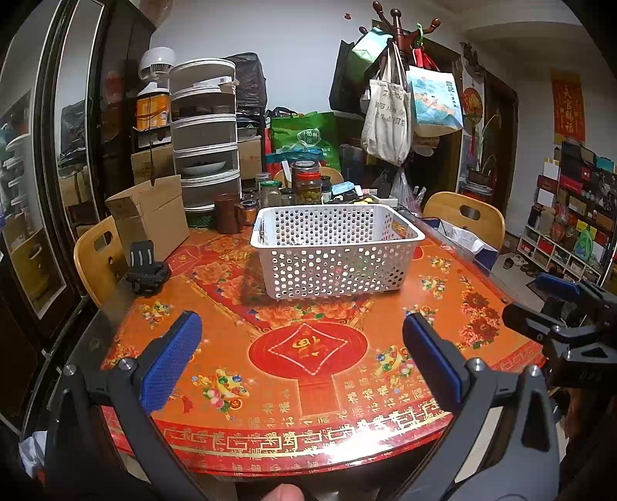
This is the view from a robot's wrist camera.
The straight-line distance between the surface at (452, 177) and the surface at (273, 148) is 1863 mm.
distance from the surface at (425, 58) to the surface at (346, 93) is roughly 471 mm
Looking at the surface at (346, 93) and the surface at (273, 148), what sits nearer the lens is the surface at (346, 93).
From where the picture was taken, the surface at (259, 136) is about 1100 mm away.
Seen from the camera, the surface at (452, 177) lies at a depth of 2022 mm.
